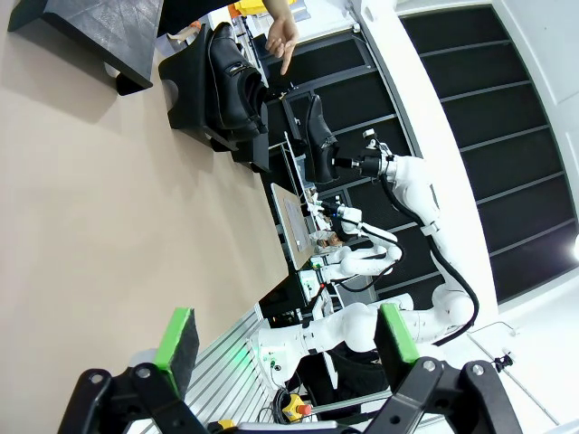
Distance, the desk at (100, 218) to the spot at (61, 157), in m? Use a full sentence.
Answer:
A string stretched from the desk at (100, 218) to the spot at (61, 157) would measure 0.085 m.
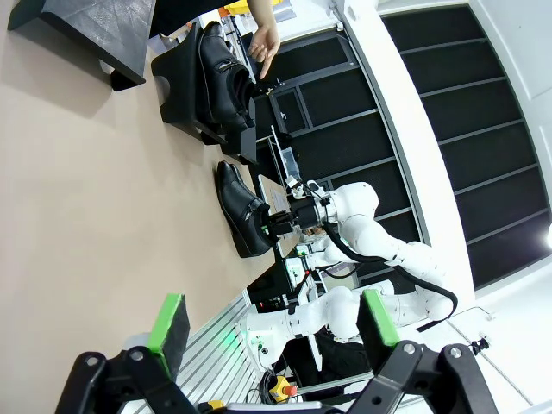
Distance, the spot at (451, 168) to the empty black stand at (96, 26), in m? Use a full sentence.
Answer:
A string stretched from the spot at (451, 168) to the empty black stand at (96, 26) would measure 4.829 m.
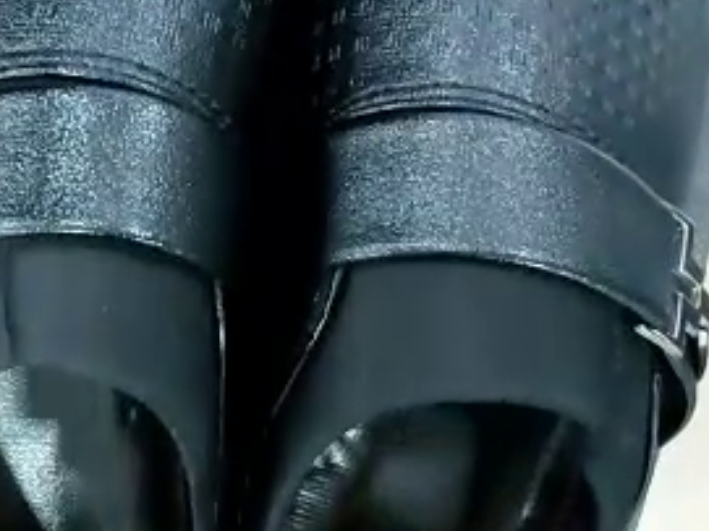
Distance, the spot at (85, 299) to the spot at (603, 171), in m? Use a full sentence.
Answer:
A string stretched from the spot at (85, 299) to the spot at (603, 171) would measure 0.079 m.
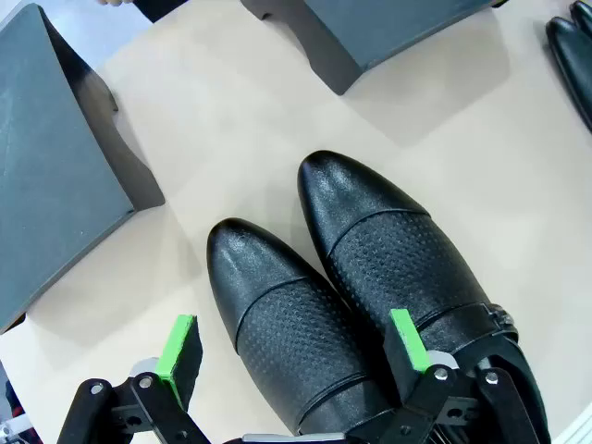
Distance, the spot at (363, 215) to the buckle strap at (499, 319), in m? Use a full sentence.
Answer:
A string stretched from the spot at (363, 215) to the buckle strap at (499, 319) would measure 0.105 m.
